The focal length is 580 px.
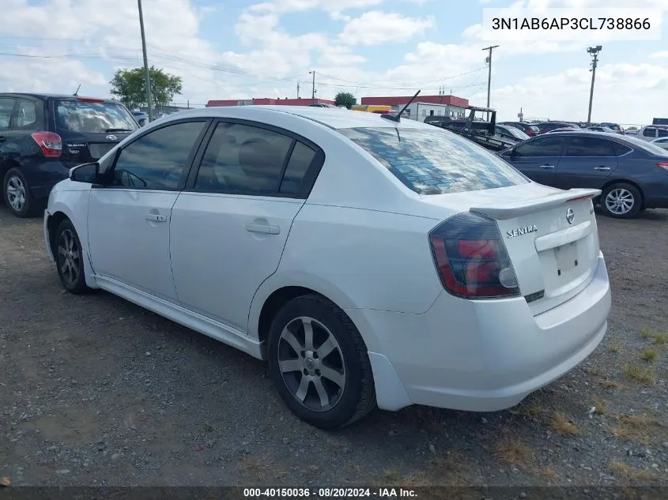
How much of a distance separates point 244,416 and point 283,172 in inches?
54.3

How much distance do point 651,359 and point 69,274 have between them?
466cm

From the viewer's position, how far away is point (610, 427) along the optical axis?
3152 mm

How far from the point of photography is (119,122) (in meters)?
8.81

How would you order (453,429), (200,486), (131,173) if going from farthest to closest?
1. (131,173)
2. (453,429)
3. (200,486)

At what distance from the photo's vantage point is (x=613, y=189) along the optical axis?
1007cm

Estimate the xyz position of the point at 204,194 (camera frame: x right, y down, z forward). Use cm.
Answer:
(-80, -34, 360)

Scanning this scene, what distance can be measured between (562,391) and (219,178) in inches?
96.8

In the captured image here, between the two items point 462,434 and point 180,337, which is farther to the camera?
point 180,337

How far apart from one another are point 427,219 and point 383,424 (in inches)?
48.3

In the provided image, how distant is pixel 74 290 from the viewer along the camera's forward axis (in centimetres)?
507

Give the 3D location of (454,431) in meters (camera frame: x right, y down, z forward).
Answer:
(0.64, 0.97, 3.11)

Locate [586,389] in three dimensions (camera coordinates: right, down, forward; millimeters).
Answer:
(1545, 855, 3562)

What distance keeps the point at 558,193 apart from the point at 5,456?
3176mm

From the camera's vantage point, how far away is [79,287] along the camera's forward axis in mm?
5012

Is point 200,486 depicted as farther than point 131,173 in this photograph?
No

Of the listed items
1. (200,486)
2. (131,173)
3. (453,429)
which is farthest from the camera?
(131,173)

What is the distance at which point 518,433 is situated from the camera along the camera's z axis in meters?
3.10

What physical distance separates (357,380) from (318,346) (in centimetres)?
30

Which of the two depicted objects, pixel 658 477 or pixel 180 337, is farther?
pixel 180 337

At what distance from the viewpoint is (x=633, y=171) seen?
9.80m

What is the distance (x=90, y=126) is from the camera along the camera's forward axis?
841cm

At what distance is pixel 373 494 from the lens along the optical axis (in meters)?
2.62
